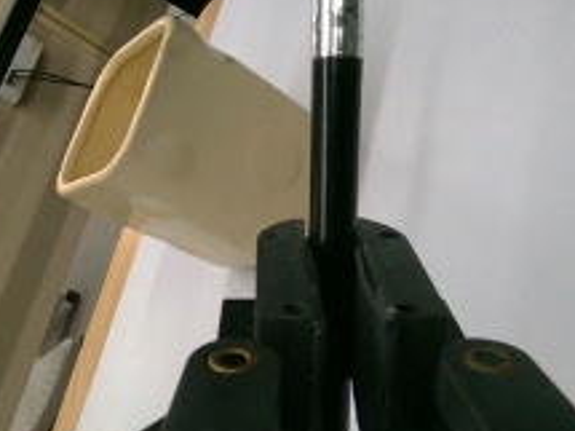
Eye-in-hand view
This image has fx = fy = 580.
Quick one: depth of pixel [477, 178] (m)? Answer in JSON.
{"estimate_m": 0.234}

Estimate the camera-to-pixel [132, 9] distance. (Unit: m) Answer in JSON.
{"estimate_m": 1.611}

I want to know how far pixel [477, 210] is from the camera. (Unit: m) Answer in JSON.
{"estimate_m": 0.228}

